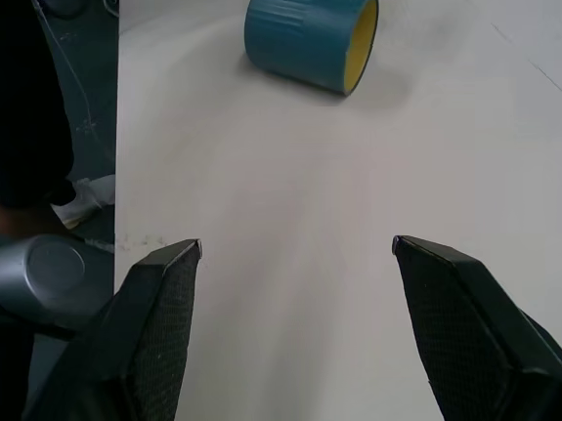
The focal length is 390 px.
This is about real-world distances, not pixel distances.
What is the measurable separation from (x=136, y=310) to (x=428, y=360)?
0.060m

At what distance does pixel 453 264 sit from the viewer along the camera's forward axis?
0.244ft

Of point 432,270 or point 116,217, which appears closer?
point 432,270

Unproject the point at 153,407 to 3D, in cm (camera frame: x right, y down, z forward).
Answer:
(-2.1, 3.2, 6.2)

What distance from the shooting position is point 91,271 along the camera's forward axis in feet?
1.372

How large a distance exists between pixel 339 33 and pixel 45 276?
356 millimetres

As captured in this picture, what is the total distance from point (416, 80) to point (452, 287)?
1.039 ft

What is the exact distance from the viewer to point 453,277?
2.84 inches

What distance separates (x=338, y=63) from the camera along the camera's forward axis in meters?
0.287

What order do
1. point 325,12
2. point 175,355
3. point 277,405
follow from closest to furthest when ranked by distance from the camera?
point 175,355, point 277,405, point 325,12

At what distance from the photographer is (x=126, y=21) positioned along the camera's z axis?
400 mm

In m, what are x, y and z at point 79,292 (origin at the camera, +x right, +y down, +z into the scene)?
(-0.210, 0.086, 0.397)

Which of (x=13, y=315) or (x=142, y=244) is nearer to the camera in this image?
(x=142, y=244)

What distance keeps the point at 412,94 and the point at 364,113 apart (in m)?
0.051

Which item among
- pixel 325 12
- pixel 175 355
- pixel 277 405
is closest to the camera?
pixel 175 355

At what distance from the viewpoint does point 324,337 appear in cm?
21.4

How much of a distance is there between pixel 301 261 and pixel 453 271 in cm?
17.6

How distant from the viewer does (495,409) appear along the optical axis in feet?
0.195

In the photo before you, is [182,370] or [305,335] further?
[305,335]

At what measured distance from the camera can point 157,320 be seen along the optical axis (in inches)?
2.60

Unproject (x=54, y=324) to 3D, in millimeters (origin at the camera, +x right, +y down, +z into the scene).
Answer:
(-235, 119, 394)

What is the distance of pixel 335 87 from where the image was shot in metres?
0.305
